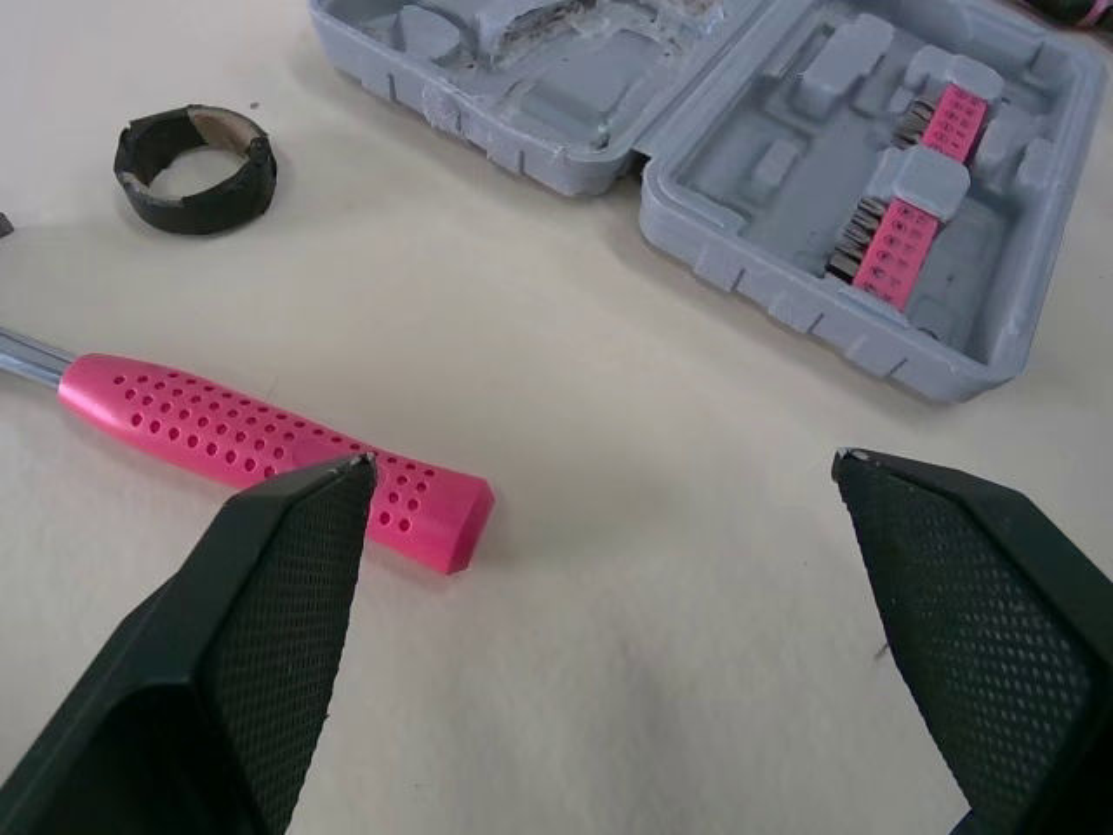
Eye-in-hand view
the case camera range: 0.243 meters
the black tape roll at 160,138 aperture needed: 0.043 meters
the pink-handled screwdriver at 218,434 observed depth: 0.157 meters
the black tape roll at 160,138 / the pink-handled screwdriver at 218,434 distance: 0.112 meters
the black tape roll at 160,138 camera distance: 0.208 meters
